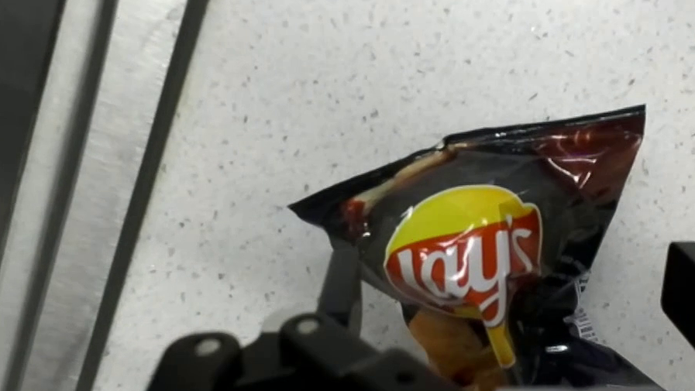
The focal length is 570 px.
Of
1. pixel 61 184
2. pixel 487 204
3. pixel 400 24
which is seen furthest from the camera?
pixel 61 184

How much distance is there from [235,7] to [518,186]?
12.7 cm

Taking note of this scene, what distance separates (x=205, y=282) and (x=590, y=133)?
0.168 m

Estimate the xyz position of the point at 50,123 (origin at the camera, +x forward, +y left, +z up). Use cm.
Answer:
(23.9, 11.7, 2.9)

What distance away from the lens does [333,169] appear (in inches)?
9.29

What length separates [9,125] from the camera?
0.371m

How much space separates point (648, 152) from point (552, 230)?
0.082m

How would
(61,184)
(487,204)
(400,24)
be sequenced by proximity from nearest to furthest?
(487,204) → (400,24) → (61,184)

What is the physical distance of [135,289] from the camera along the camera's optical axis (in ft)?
0.834

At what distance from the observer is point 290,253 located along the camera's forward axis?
0.246 meters

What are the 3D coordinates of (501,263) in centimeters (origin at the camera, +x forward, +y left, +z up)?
(17.1, -4.8, -2.1)

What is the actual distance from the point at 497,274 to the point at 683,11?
137 mm

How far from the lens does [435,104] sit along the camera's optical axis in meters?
0.227

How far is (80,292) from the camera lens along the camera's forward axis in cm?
25.1

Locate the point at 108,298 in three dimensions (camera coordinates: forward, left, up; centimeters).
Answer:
(25.4, 10.2, -4.4)

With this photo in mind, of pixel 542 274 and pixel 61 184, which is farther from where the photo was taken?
pixel 61 184

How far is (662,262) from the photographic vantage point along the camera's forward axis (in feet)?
0.784

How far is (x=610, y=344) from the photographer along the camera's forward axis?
250 millimetres

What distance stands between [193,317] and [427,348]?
10.4 cm

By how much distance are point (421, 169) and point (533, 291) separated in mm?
58

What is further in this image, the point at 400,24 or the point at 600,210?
the point at 400,24

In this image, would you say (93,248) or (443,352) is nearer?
(443,352)

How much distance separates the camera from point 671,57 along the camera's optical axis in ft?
0.712
